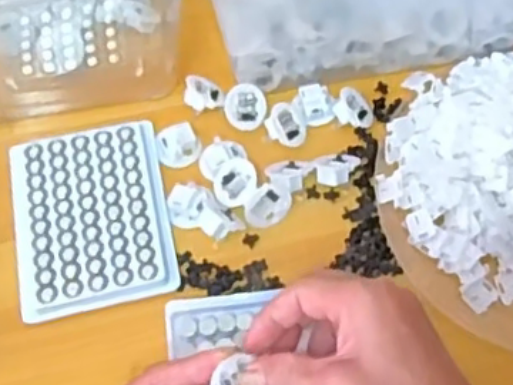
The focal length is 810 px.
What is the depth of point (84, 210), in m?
0.538
